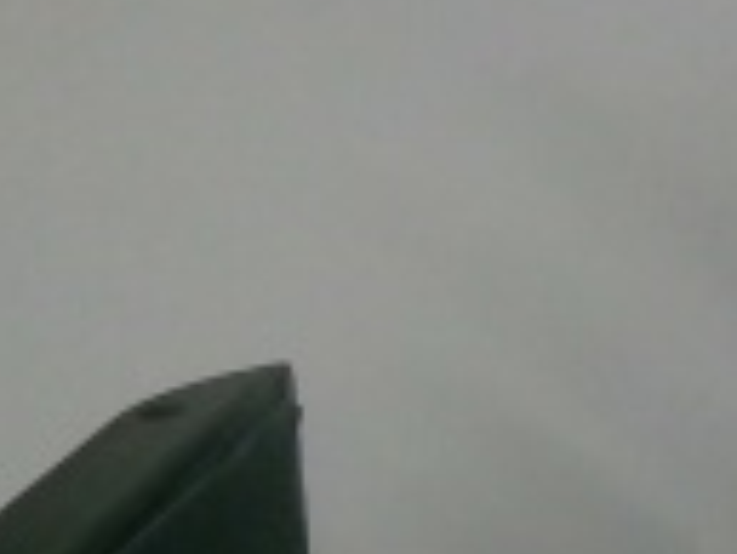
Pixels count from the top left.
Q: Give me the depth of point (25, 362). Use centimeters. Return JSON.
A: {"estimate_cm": 20.4}
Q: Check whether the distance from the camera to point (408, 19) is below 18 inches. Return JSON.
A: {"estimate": true}
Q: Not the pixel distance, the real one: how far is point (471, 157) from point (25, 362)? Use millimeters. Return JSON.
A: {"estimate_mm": 73}
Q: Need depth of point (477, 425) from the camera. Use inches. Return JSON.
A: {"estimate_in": 7.0}
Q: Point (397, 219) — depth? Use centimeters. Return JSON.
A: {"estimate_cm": 19.8}
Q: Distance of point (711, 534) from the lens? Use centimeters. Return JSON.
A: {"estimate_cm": 15.9}
